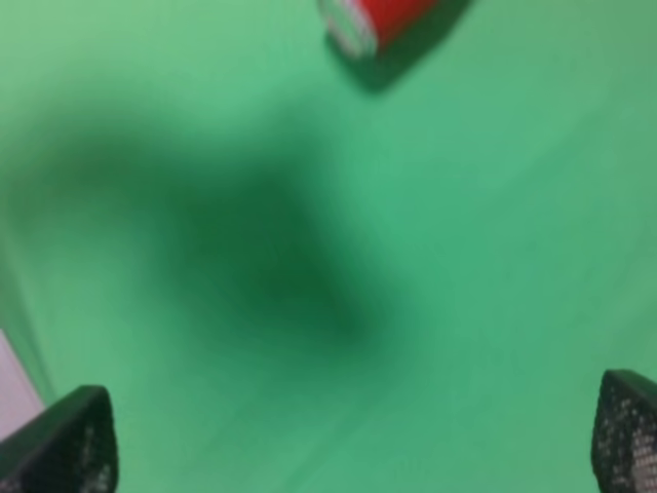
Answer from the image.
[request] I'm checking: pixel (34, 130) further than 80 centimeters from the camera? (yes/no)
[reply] No
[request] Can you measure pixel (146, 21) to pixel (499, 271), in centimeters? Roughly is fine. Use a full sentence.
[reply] In the real scene, pixel (146, 21) and pixel (499, 271) are separated by 29 centimeters, point to point.
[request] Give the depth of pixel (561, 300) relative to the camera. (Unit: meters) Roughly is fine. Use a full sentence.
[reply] The camera is separated from pixel (561, 300) by 0.42 meters.
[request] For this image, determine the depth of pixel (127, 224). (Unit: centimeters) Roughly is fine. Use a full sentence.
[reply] Pixel (127, 224) appears at a camera distance of 40 centimeters.
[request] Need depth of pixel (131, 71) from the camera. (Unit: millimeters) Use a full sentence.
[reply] From where the picture was taken, pixel (131, 71) is about 414 millimeters away.
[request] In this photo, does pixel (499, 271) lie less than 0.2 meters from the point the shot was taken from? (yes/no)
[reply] No
